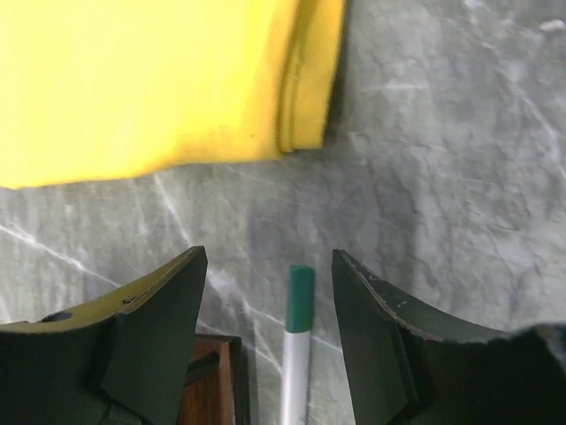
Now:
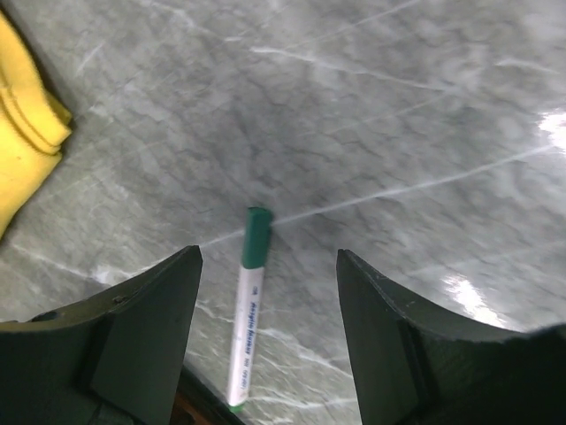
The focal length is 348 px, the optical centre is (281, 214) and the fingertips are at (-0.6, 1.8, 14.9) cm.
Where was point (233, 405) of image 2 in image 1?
out of view
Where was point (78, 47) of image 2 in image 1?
[390, 67]
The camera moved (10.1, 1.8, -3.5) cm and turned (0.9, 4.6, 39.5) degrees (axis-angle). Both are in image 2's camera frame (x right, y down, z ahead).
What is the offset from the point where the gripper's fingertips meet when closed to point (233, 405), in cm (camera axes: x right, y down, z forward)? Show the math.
In image 1: out of view, so can't triangulate
Depth ≈ 20.1 cm
Right of the camera ≈ -2.8 cm
Down from the camera ≈ 11.2 cm
Offset = (right, down, depth) - fingertips = (-2.8, 11.2, 20.1) - (-0.6, 1.8, 14.9) = (-2.2, 9.4, 5.2) cm
Between the fingers? no
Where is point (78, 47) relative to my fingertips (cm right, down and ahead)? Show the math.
In image 1: (390, 67)
Lens distortion: small
With the camera's turn undone = (390, 67) rotated by (-0.9, -4.6, -39.5) degrees = (248, 48)
Parallax in x = 248 - 78 = 170 px
Pixels from centre = 248 - 281 = -33 px
Depth = (focal length × move right - pixels from centre × move ahead) / parallax = (348 × 10.1 - (-33) × (-3.5)) / 170 = (3514.8 - 115.5) / 170 = 3399.3 / 170 = 20.0 cm
Right of the camera ≈ -11.9 cm
Down from the camera ≈ -9.7 cm
Offset = (right, down, depth) - fingertips = (-11.9, -9.7, 20.0) - (-0.6, 1.8, 14.9) = (-11.3, -11.5, 5.1) cm
Between the fingers? no
